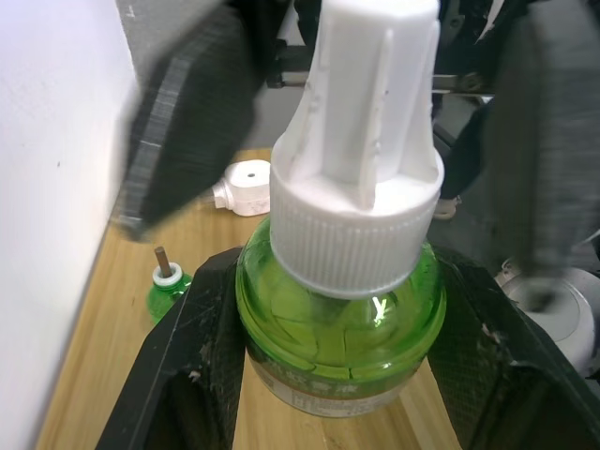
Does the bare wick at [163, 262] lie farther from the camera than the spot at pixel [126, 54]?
no
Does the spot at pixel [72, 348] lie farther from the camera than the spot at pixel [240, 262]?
yes
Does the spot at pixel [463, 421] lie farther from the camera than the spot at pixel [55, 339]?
no
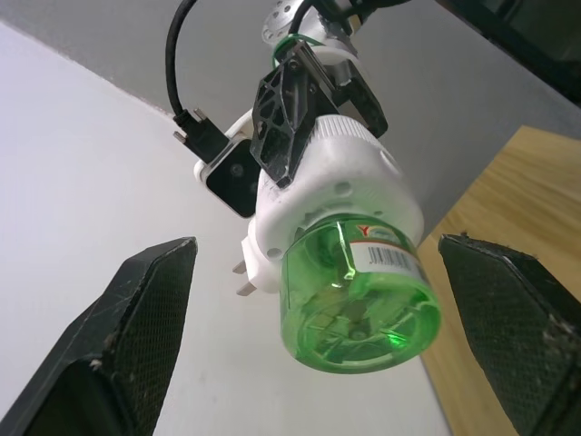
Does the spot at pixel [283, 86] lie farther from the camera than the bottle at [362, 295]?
yes
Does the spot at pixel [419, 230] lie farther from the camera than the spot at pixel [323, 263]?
yes
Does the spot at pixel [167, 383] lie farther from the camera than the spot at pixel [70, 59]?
no
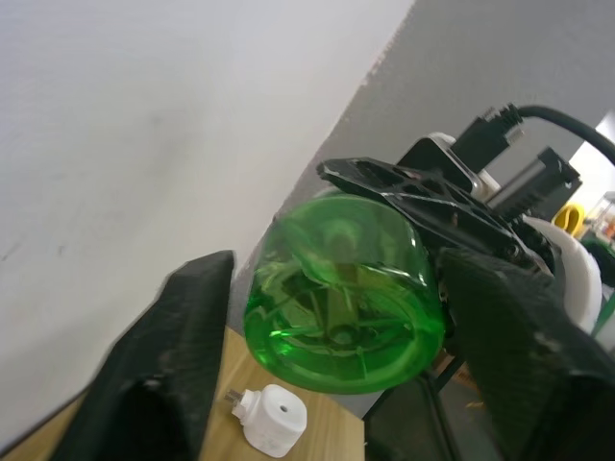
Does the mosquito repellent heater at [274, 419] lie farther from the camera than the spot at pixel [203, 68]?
yes
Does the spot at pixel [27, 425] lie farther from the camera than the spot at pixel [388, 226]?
yes
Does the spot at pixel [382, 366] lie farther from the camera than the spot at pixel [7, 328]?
no
